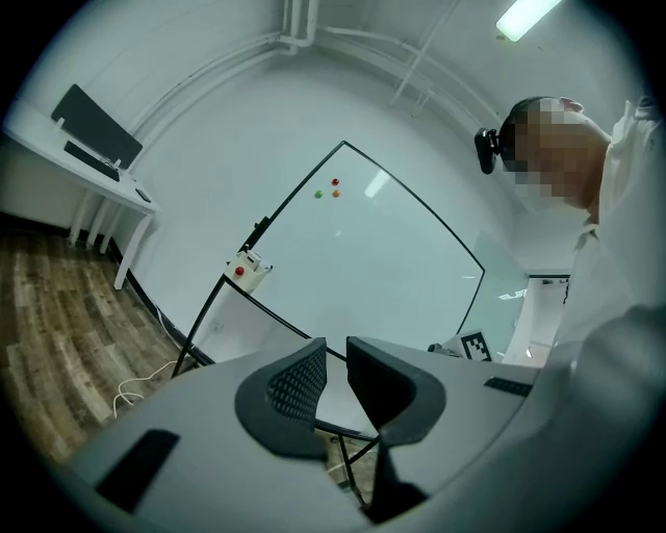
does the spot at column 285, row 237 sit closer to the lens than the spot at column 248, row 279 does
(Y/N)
N.
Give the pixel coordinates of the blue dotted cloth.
I can't tell, because I don't see any blue dotted cloth.
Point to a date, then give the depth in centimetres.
I don't see the date anywhere in the frame.
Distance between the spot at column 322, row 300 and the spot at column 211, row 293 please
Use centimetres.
49.3 centimeters.
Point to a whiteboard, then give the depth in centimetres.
column 385, row 261, 70.7 centimeters
